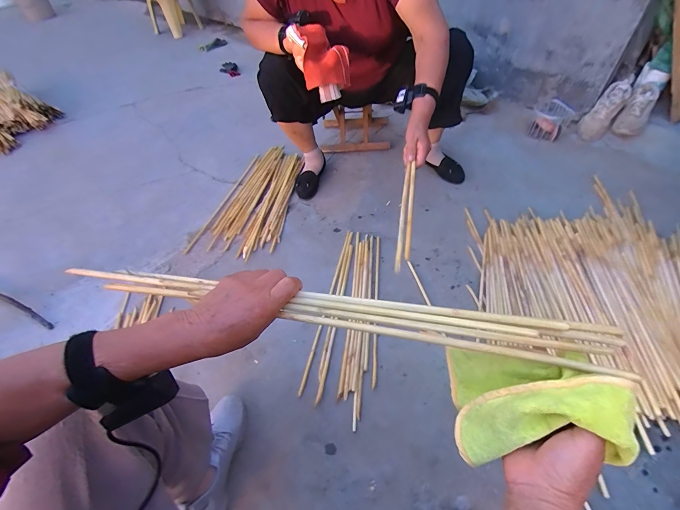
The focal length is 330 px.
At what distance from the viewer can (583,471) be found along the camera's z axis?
10.05 inches

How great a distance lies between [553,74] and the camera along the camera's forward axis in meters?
1.298

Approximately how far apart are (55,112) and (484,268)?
7.508 feet

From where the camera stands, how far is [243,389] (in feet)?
2.505

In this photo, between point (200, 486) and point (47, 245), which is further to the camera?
point (47, 245)

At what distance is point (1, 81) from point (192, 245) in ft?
5.507

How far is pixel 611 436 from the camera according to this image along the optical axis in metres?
0.252

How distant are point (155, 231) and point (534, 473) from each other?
1219 millimetres

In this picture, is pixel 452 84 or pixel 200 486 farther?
pixel 452 84

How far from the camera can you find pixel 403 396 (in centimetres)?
74.8

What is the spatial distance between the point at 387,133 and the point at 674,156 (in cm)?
103.1

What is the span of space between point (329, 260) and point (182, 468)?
23.79 inches

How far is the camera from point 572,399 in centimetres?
26.8

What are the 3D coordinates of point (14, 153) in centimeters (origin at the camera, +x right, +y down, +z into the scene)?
(-152.7, -47.7, 154.5)

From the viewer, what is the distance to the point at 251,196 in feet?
3.936

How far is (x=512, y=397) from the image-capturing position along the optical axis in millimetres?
304

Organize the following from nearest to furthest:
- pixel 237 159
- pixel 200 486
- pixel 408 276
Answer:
pixel 200 486 < pixel 408 276 < pixel 237 159

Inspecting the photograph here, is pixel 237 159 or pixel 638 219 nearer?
pixel 638 219

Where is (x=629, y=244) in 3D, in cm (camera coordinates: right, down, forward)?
(80.9, -2.8, 92.1)

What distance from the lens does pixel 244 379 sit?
30.75 inches

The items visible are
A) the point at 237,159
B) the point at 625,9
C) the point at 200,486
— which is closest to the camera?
the point at 200,486

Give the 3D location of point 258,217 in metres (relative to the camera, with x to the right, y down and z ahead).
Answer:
(-0.281, -0.130, 1.130)

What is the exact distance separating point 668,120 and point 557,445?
1522 mm
